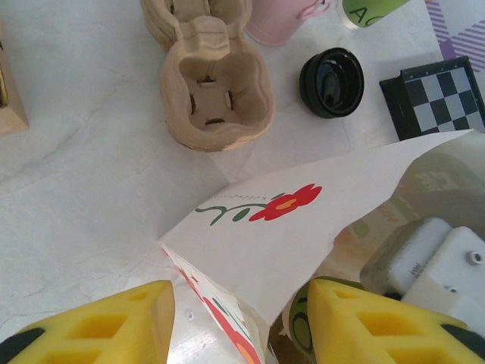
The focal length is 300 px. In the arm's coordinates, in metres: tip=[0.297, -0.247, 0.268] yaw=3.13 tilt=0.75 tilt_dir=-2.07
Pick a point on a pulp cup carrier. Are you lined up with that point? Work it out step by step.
Pulp cup carrier: pixel (216, 91)
Where the gripper would land, going straight down: (146, 256)
Error right in the picture ~ 0.059 m
Error up in the picture ~ 0.177 m
Picture right, in the arm's axes = (cos(yaw), sin(yaw)) = (cos(3.13), sin(3.13)) = (-1.000, 0.012)
Picture up, in the arm's axes = (-sin(yaw), cos(yaw)) = (-0.012, -1.000)
Move = error right * picture right + error up * picture up = 0.059 * (-1.000, 0.012) + 0.177 * (-0.012, -1.000) = (-0.061, -0.176) m
Target = tip + move = (0.297, -0.247) + (-0.061, -0.176) = (0.236, -0.423) m
Distance to move = sqrt((-0.061)**2 + (-0.176)**2) = 0.186 m
Lined up (within 0.02 m)? 0.186 >= 0.02, so no
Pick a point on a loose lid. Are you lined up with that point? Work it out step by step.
Loose lid: pixel (331, 83)
Where the gripper would land, going straight down: (146, 256)
Error right in the picture ~ 0.230 m
Error up in the picture ~ 0.230 m
Picture right, in the arm's axes = (cos(yaw), sin(yaw)) = (cos(3.13), sin(3.13)) = (-1.000, 0.012)
Picture up, in the arm's axes = (-sin(yaw), cos(yaw)) = (-0.012, -1.000)
Move = error right * picture right + error up * picture up = 0.230 * (-1.000, 0.012) + 0.230 * (-0.012, -1.000) = (-0.233, -0.227) m
Target = tip + move = (0.297, -0.247) + (-0.233, -0.227) = (0.064, -0.474) m
Distance to move = sqrt((-0.233)**2 + (-0.227)**2) = 0.325 m
Lined up (within 0.02 m)? 0.325 >= 0.02, so no
